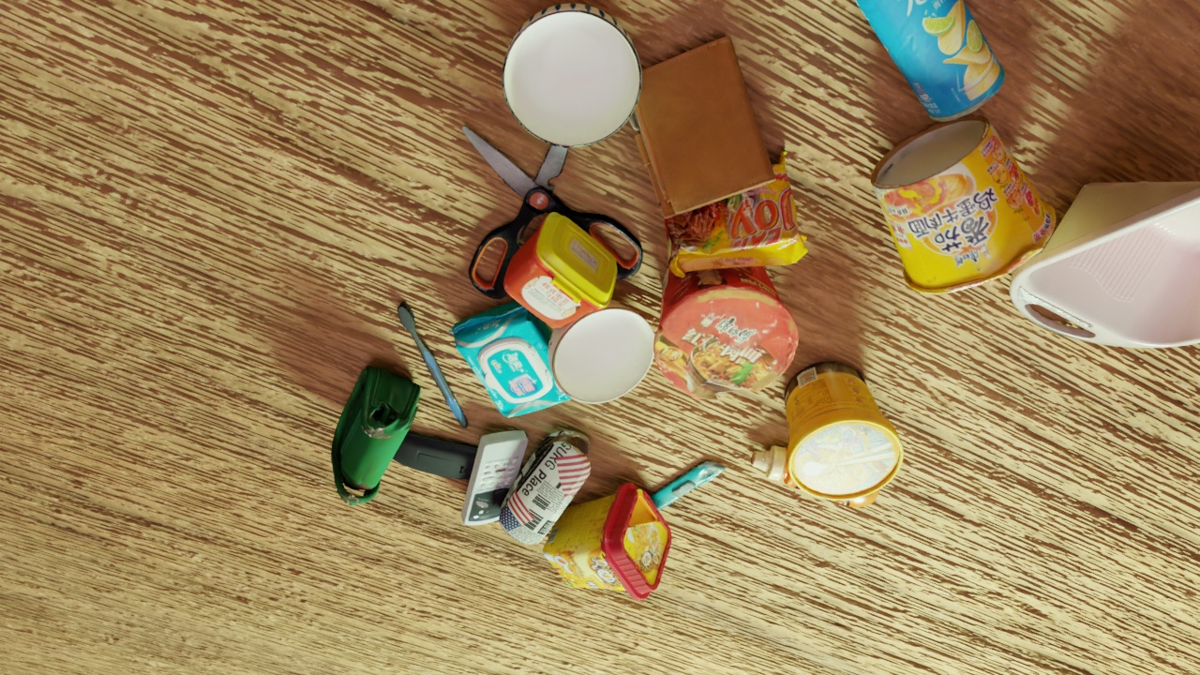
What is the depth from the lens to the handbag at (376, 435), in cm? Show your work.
Edges: (399, 374), (341, 498)
Physical size across the line of sight ~ 15.2 cm
Apparent size = sqrt((399 - 341)**2 + (498 - 374)**2) = 137 px
Focal length ~ 860 px
Depth = focal length * physical size / apparent size = 860 * 15.2 / 137 = 95.4 cm
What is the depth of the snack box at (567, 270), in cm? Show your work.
Edges: (522, 244), (605, 307)
Physical size across the line of sight ~ 10.0 cm
Apparent size = sqrt((605 - 522)**2 + (307 - 244)**2) = 104 px
Depth = focal length * physical size / apparent size = 860 * 10.0 / 104 = 82.7 cm
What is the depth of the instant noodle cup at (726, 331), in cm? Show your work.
Edges: (655, 334), (798, 333)
Physical size across the line of sight ~ 14.2 cm
Apparent size = sqrt((798 - 655)**2 + (334 - 333)**2) = 143 px
Depth = focal length * physical size / apparent size = 860 * 14.2 / 143 = 85.4 cm
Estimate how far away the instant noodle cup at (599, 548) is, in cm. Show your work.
Edges: (544, 546), (670, 546)
Physical size across the line of sight ~ 15.6 cm
Apparent size = 670 - 544 = 126 px
Depth = focal length * physical size / apparent size = 860 * 15.6 / 126 = 106.5 cm
